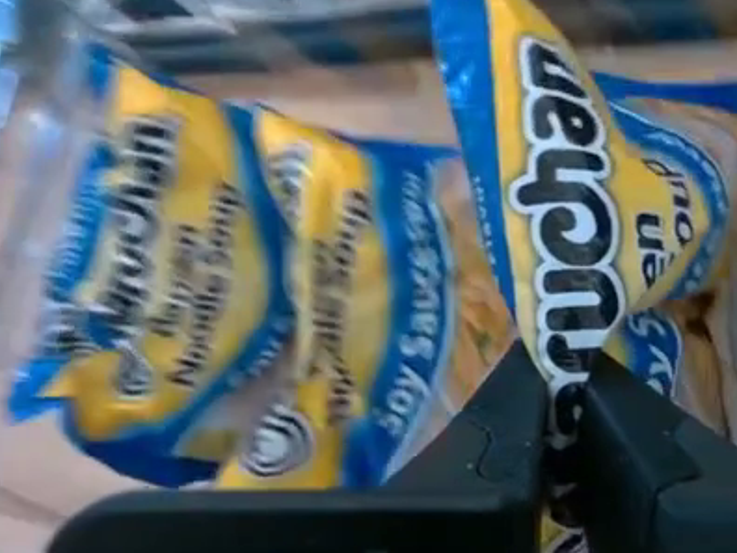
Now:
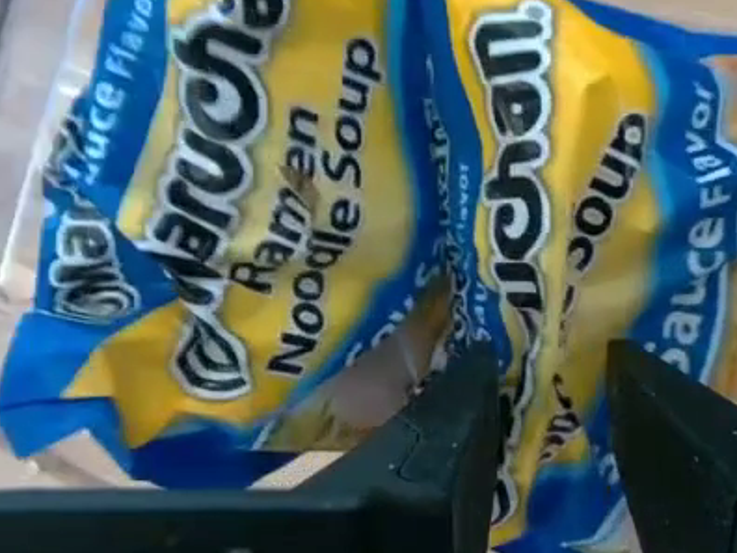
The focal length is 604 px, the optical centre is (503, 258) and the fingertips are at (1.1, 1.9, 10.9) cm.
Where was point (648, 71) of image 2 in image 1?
[369, 169]
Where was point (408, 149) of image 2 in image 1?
[264, 245]
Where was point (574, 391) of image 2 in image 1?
[349, 365]
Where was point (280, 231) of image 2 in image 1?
[173, 296]
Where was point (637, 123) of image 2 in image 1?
[361, 198]
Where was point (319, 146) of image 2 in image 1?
[197, 245]
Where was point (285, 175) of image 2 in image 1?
[175, 263]
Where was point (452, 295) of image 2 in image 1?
[304, 335]
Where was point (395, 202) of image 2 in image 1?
[256, 277]
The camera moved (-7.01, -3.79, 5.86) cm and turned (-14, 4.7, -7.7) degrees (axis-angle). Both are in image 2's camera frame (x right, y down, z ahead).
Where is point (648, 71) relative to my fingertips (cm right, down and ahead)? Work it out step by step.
Same point in image 1: (369, 169)
Lens distortion: small
With the camera's turn undone = (369, 169) rotated by (14, -4.7, 7.7) degrees = (329, -17)
Parallax in x = 329 - 648 = -319 px
Pixels from centre = 329 - 503 = -174 px
Depth = (focal length × move right - pixels from centre × move ahead) / parallax = (604 × (-7.01) - (-174) × 5.86) / (-319) = (-4234.04 - (-1019.64)) / (-319) = -3214.4 / (-319) = 10.1 cm
Right of the camera = (x - centre x) × depth / focal length = (648 - 503) × 10.1 / 604 = 2.4 cm
Down from the camera = (y - centre y) × depth / focal length = (71 - 258) × 10.1 / 604 = -3.1 cm
From the fingertips = (right, down, depth) - fingertips = (2.4, -3.1, 10.1) - (1.1, 1.9, 10.9) = (1.3, -5.0, -0.8) cm
Between the fingers? no
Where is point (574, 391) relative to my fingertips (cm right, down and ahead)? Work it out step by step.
Same point in image 1: (349, 365)
Lens distortion: small
With the camera's turn undone = (349, 365) rotated by (14, -4.7, 7.7) degrees = (293, 192)
Parallax in x = 293 - 574 = -281 px
Pixels from centre = 293 - 503 = -210 px
Depth = (focal length × move right - pixels from centre × move ahead) / parallax = (604 × (-7.01) - (-210) × 5.86) / (-281) = (-4234.04 - (-1230.6)) / (-281) = -3003.44 / (-281) = 10.7 cm
Right of the camera = (x - centre x) × depth / focal length = (574 - 503) × 10.7 / 604 = 1.3 cm
Down from the camera = (y - centre y) × depth / focal length = (391 - 258) × 10.7 / 604 = 2.4 cm
From the fingertips = (right, down, depth) - fingertips = (1.3, 2.4, 10.7) - (1.1, 1.9, 10.9) = (0.2, 0.5, -0.2) cm
Between the fingers? yes
